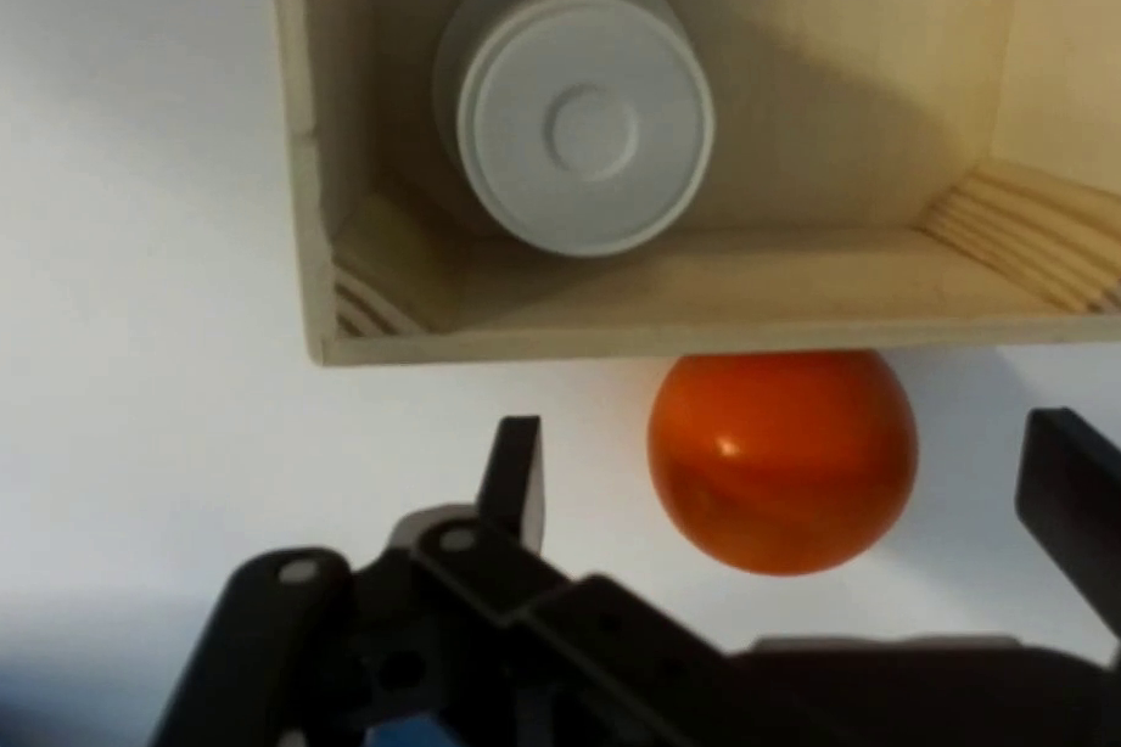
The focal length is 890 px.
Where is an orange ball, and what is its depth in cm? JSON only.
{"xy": [783, 487], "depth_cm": 15.5}
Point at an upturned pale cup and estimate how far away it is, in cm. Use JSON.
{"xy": [588, 122], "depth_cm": 11.8}
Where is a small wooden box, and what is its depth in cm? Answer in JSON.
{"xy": [750, 343], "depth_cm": 13.3}
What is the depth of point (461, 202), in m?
0.168
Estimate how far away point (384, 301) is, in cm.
12.1
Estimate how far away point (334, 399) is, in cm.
18.7
